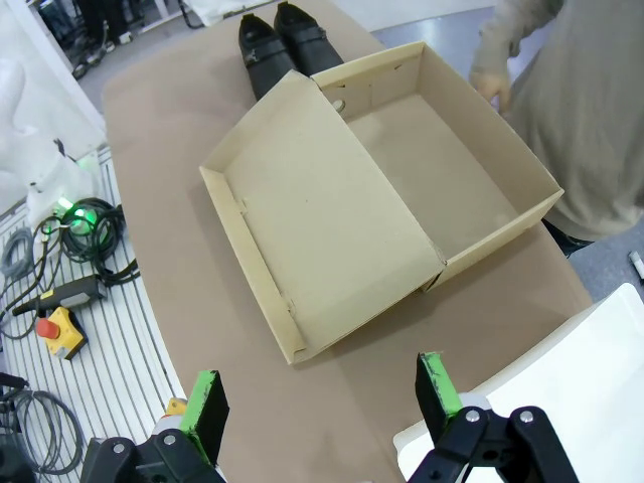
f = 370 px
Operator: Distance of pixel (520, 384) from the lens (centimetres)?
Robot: 31 cm.
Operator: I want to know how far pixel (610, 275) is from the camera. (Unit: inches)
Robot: 45 in.
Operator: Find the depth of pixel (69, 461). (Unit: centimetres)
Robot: 50 cm.
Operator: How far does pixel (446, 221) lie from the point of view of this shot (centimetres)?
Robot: 48 cm.
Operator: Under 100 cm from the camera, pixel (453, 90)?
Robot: Yep.
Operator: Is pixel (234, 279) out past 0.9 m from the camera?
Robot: Nope.
